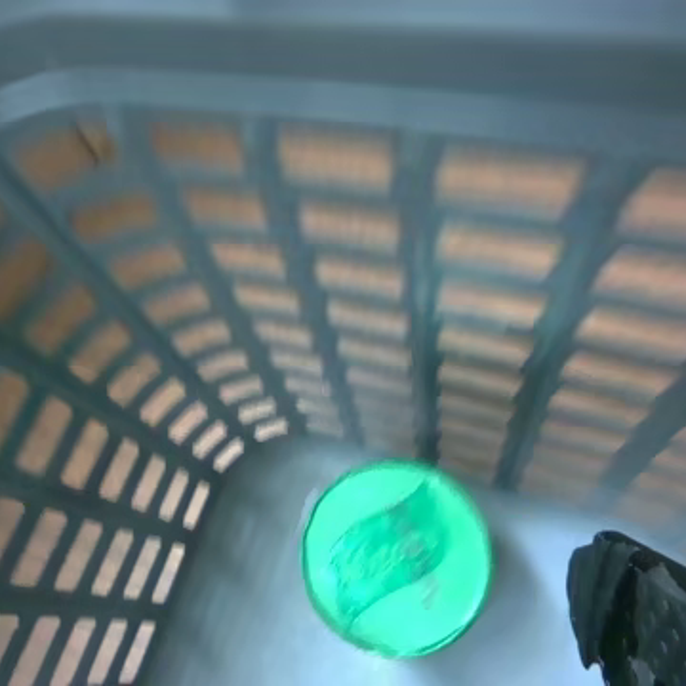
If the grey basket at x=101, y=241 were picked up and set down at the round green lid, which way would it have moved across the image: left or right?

right

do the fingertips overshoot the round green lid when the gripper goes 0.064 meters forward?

nope

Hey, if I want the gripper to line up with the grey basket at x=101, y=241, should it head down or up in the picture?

up

